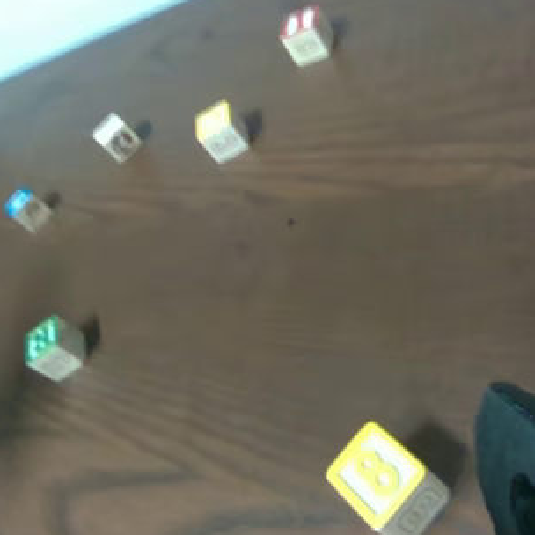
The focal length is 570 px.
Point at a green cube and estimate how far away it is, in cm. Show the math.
Pixel: (55, 340)
Edge pixels: (28, 332), (81, 364)
Apparent size = sqrt((81 - 28)**2 + (364 - 332)**2) = 62 px
True size ~ 4.5 cm
Distance = focal length * true size / apparent size = 570 * 4.5 / 62 = 41.4 cm
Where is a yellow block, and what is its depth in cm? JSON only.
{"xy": [212, 120], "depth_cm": 43.9}
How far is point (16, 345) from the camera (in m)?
0.475
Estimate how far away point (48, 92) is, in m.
0.816
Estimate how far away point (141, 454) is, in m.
0.328
